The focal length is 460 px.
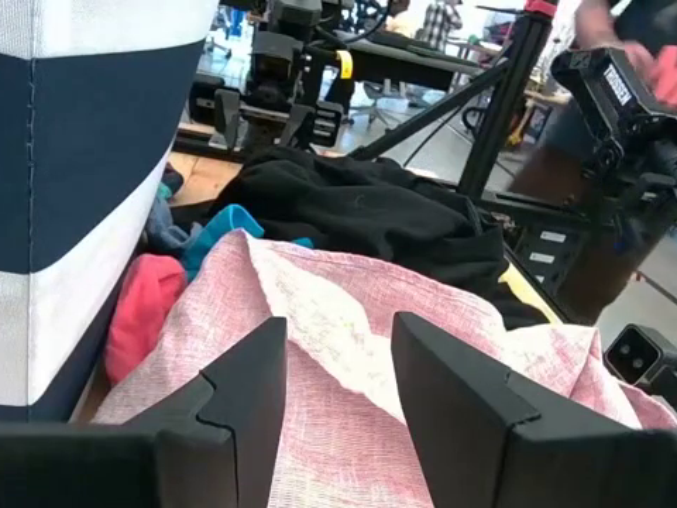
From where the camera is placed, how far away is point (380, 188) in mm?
428

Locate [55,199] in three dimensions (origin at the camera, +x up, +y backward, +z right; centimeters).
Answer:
(1.7, -13.4, -8.7)

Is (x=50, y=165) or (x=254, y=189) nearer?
(x=50, y=165)

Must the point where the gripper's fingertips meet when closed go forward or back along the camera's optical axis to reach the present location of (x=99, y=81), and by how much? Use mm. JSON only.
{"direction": "forward", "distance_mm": 27}

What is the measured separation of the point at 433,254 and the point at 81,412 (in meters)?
0.313

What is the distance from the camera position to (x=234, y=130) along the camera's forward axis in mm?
508

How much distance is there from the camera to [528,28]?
0.721 metres

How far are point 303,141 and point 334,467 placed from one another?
0.434 metres

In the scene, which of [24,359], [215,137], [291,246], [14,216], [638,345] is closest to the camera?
[14,216]

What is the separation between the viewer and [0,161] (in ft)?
0.373

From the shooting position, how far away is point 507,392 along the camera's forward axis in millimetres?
68

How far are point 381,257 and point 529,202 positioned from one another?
582 millimetres

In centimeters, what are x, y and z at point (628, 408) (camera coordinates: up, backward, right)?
(-10.3, -31.7, 19.2)

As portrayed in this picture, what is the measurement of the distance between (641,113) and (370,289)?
0.668 metres

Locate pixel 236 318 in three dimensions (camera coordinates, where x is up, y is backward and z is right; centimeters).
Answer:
(-3.7, -26.0, -5.9)

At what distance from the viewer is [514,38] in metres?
0.736

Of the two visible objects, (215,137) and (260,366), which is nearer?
(260,366)

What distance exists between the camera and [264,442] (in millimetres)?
74

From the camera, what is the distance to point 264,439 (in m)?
0.074

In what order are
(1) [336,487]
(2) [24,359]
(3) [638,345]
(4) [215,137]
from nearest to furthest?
(2) [24,359]
(1) [336,487]
(3) [638,345]
(4) [215,137]

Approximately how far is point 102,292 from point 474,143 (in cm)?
70.5

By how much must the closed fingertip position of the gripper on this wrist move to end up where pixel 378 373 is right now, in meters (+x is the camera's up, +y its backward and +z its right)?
(-0.041, -0.127, 0.019)

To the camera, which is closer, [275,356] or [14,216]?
[275,356]

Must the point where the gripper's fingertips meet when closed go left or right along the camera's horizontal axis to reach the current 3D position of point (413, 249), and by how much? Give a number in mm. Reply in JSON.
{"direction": "right", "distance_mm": 66}

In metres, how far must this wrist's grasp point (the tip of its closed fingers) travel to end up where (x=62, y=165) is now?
0.099

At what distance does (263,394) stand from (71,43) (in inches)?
4.13

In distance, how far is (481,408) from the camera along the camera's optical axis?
66mm
